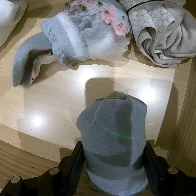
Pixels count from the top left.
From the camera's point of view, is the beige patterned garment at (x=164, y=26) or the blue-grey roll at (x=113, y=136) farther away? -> The beige patterned garment.
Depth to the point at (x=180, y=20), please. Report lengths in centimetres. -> About 11.7 centimetres.
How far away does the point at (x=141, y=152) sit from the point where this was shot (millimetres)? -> About 94 millimetres.
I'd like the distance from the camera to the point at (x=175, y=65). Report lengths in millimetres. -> About 185 millimetres.
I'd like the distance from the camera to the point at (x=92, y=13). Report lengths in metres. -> About 0.137 metres.
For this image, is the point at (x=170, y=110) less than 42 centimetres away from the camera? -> Yes.
